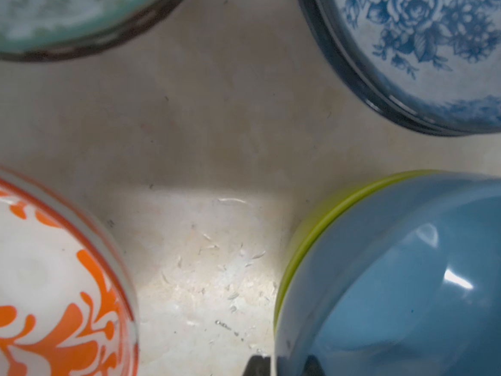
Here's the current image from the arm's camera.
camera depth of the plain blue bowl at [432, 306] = 13.6 centimeters.
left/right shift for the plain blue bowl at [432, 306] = 7.5 centimeters to the right.
